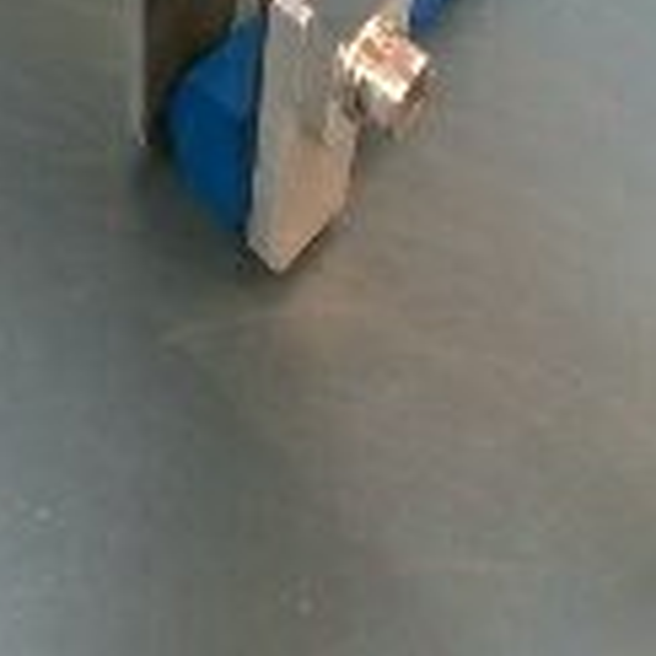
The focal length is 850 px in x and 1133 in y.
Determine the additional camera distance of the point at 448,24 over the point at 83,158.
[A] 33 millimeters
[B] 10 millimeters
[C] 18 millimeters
A
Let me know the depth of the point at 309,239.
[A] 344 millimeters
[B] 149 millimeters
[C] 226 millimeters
B
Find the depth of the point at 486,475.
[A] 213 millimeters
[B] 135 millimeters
B
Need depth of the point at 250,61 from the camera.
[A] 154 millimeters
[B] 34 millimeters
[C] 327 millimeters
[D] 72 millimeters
A
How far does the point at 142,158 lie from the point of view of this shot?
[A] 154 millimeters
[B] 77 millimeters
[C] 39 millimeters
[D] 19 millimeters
A
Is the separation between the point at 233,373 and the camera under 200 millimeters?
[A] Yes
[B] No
A
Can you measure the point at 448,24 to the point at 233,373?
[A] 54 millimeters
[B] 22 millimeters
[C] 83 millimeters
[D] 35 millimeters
C
